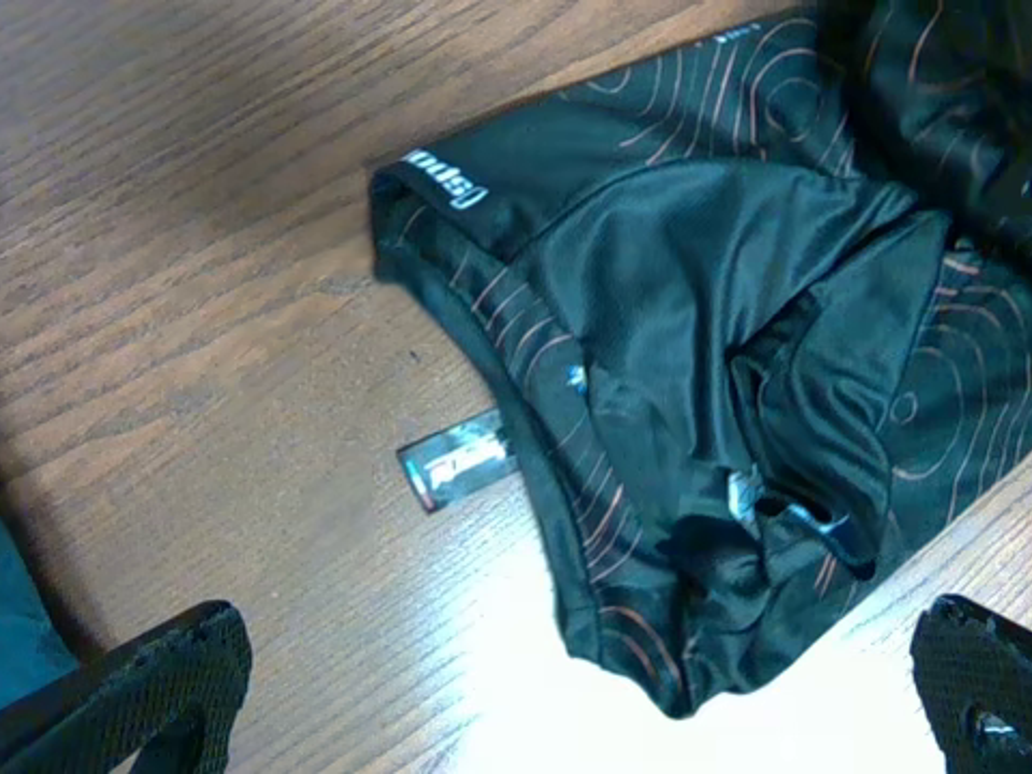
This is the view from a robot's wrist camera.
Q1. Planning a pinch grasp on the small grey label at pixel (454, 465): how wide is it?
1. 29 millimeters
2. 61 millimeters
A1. 1.

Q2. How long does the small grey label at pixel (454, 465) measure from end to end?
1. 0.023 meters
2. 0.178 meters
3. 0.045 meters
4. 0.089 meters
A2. 3.

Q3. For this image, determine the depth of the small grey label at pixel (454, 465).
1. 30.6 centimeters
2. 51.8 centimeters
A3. 1.

